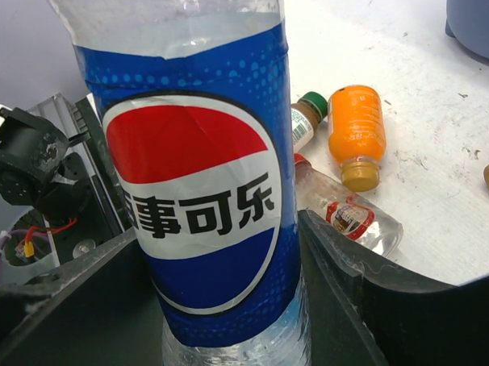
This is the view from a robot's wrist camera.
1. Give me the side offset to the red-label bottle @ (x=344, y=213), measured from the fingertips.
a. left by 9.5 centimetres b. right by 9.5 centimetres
b
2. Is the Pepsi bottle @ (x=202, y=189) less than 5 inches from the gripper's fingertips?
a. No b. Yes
b
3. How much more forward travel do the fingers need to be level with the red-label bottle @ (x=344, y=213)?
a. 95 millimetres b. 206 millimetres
a
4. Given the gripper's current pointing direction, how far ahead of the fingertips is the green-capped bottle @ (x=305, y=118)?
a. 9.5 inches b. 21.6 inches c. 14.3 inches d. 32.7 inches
a
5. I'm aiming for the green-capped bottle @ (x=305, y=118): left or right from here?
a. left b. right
b
